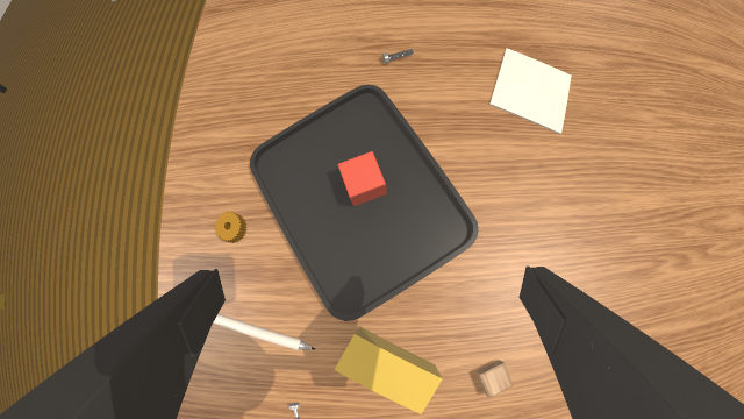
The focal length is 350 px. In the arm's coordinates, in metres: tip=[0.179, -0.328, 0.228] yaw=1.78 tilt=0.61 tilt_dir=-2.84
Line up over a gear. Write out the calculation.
Gear: pixel (230, 227)
Spot straight below the gripper: (385, 288)
Error right in the picture ≈ -0.131 m
Error up in the picture ≈ 0.050 m
Picture right, in the arm's axes = (cos(yaw), sin(yaw)) = (cos(1.78), sin(1.78)) = (-0.208, 0.978)
Picture up, in the arm's axes = (-sin(yaw), cos(yaw)) = (-0.978, -0.208)
Move = error right × picture right + error up × picture up = -0.131 × (-0.208, 0.978) + 0.050 × (-0.978, -0.208) = (-0.022, -0.139) m
New position = tip + move = (0.179, -0.328) + (-0.022, -0.139) = (0.157, -0.467) m
Distance to move = √((-0.022)² + (-0.139)²) = 0.141 m
Lined up before the move (within 0.02 m)? 0.141 ≥ 0.02, so no
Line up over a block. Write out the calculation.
Block: pixel (390, 370)
Spot straight below the gripper: (385, 288)
Error right in the picture ≈ 0.004 m
Error up in the picture ≈ -0.057 m
Picture right, in the arm's axes = (cos(yaw), sin(yaw)) = (cos(1.78), sin(1.78)) = (-0.208, 0.978)
Picture up, in the arm's axes = (-sin(yaw), cos(yaw)) = (-0.978, -0.208)
Move = error right × picture right + error up × picture up = 0.004 × (-0.208, 0.978) + (-0.057) × (-0.978, -0.208) = (0.055, 0.016) m
New position = tip + move = (0.179, -0.328) + (0.055, 0.016) = (0.234, -0.312) m
Distance to move = √(0.055² + 0.016²) = 0.057 m
Lined up before the move (within 0.02 m)? 0.057 ≥ 0.02, so no
